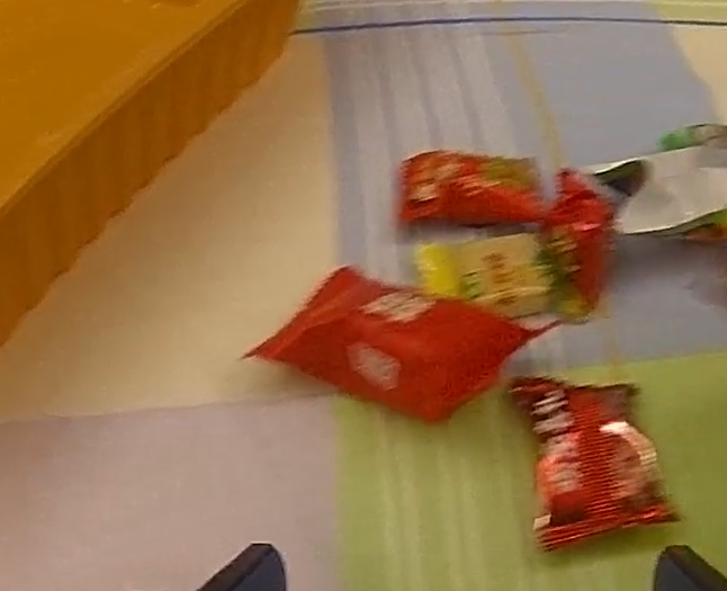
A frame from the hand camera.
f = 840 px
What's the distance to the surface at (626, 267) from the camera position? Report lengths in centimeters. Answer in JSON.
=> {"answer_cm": 24.8}
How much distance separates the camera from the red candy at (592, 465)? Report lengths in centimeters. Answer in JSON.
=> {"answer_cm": 19.1}
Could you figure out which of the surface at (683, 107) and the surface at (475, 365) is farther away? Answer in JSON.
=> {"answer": "surface at (683, 107)"}
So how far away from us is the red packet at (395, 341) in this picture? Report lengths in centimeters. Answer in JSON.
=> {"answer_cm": 19.9}
